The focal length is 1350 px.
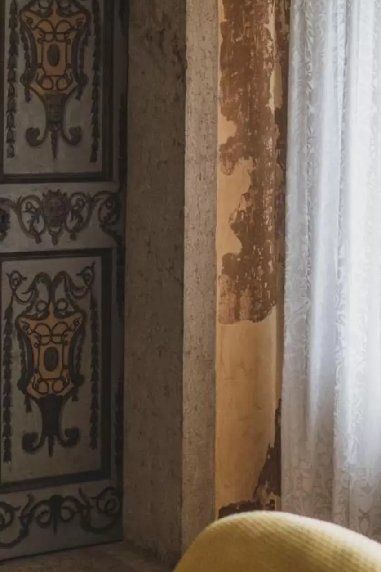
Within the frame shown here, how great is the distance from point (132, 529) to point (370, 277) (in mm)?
1475

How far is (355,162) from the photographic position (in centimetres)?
403

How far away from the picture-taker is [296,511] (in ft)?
14.2

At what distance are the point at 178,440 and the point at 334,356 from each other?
703 millimetres

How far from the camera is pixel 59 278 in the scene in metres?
4.78

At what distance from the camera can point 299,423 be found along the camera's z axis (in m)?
4.30

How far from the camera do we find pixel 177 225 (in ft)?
14.9

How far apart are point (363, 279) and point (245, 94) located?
2.84 feet

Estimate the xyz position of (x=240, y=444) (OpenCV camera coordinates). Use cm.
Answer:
(17, 54, 467)

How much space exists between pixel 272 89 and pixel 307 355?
3.06ft

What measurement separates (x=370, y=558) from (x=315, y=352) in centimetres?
214

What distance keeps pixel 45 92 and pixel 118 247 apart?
0.62 metres

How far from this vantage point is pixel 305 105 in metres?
4.24

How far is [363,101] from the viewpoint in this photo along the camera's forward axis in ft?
13.2

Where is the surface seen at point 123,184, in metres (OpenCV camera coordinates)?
(-0.24, -0.36, 4.86)

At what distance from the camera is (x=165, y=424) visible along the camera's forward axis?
467 cm

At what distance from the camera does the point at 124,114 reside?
4830mm

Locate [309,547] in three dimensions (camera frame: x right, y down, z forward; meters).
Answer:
(0.19, 0.41, 2.12)
